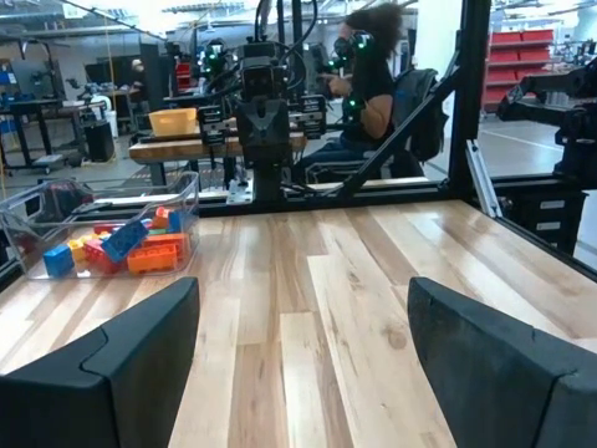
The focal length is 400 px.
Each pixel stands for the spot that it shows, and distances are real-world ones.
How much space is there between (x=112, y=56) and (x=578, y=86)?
4.745 meters

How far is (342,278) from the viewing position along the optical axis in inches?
19.87

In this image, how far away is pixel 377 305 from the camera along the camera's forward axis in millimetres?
443

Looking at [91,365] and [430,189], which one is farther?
[430,189]

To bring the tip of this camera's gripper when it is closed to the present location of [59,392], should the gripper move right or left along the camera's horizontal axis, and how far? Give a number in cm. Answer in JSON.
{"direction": "left", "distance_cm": 3.1}

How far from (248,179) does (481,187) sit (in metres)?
0.458

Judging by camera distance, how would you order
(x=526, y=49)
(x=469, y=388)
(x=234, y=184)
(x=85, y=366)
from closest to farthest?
(x=85, y=366) < (x=469, y=388) < (x=234, y=184) < (x=526, y=49)

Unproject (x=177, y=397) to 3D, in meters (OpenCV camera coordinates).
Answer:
(-0.027, 0.038, 0.086)

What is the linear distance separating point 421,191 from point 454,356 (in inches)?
28.63

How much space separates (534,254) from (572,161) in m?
0.374

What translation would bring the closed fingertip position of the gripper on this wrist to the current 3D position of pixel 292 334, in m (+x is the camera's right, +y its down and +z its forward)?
(-0.009, 0.089, 0.288)

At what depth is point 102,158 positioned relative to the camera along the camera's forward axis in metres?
4.680

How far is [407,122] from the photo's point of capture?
728mm

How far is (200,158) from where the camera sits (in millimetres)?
1775

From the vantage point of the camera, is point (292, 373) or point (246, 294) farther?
point (246, 294)

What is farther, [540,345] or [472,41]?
[472,41]

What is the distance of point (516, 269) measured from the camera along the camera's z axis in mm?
505

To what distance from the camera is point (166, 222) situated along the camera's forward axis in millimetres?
516

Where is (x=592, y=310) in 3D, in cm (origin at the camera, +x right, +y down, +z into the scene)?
(29.3, 8.7, 41.9)

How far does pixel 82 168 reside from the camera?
457.7 cm

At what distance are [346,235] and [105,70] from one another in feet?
15.601

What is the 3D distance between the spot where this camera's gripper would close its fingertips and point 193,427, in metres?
0.238

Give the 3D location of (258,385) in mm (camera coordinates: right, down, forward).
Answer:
(-34, 134, 331)

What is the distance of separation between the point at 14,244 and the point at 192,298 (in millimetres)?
543

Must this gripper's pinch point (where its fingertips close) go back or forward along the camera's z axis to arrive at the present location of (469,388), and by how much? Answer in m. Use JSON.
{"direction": "back", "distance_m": 0.028}

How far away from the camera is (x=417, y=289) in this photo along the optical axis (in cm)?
10.4

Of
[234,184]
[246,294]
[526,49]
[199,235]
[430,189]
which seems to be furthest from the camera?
[526,49]
